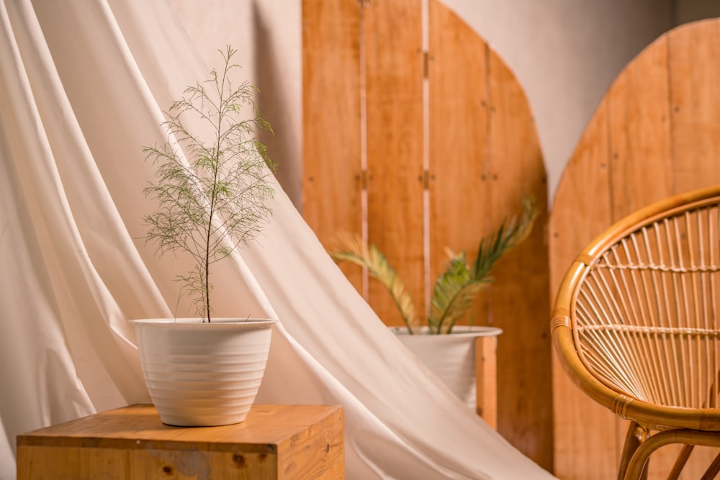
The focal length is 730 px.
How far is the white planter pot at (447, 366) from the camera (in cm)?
177.4
